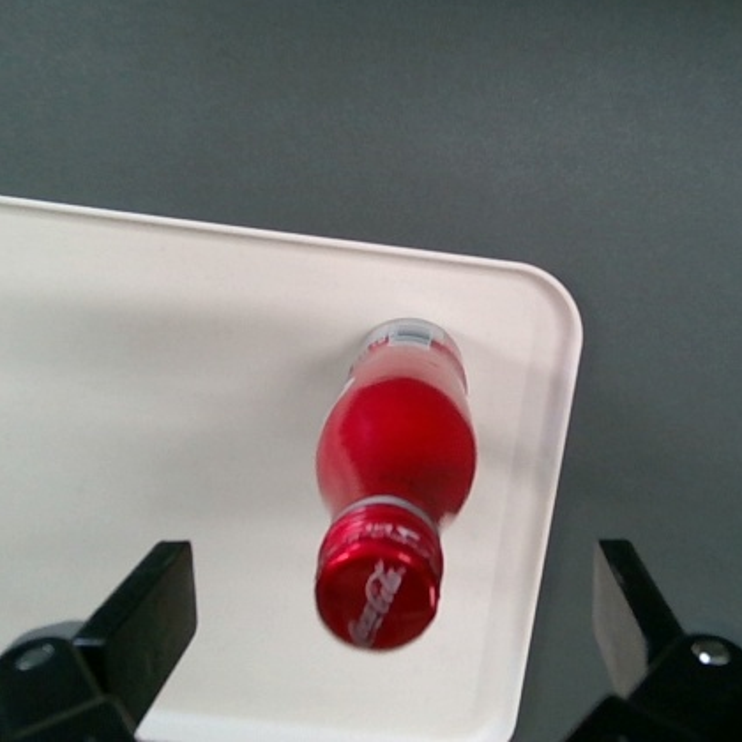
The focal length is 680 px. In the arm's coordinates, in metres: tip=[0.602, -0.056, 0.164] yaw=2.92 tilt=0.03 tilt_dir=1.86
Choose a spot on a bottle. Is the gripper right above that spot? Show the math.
Bottle: at (391, 456)
Where the gripper would land: (388, 552)
Gap right in the picture ≈ 0.000 m
Gap up in the picture ≈ 0.013 m
Picture right, in the arm's axes = (cos(yaw), sin(yaw)) = (cos(2.92), sin(2.92)) = (-0.976, 0.220)
Picture up, in the arm's axes = (-sin(yaw), cos(yaw)) = (-0.220, -0.976)
Move = gap right × picture right + gap up × picture up = 0.000 × (-0.976, 0.220) + 0.013 × (-0.220, -0.976) = (-0.003, -0.013) m
Target = tip + move = (0.602, -0.056) + (-0.003, -0.013) = (0.599, -0.069) m
Distance to move = √((-0.003)² + (-0.013)²) = 0.013 m
Lined up (within 0.02 m)? 0.013 < 0.02, so yes
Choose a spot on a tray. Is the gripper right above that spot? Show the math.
Tray: at (69, 354)
Where the gripper would land: (388, 552)
Gap right in the picture ≈ -0.160 m
Gap up in the picture ≈ 0.013 m
Picture right, in the arm's axes = (cos(yaw), sin(yaw)) = (cos(2.92), sin(2.92)) = (-0.976, 0.220)
Picture up, in the arm's axes = (-sin(yaw), cos(yaw)) = (-0.220, -0.976)
Move = gap right × picture right + gap up × picture up = -0.160 × (-0.976, 0.220) + 0.013 × (-0.220, -0.976) = (0.153, -0.048) m
Target = tip + move = (0.602, -0.056) + (0.153, -0.048) = (0.755, -0.104) m
Distance to move = √(0.153² + (-0.048)²) = 0.160 m
Lined up (within 0.02 m)? 0.160 ≥ 0.02, so no
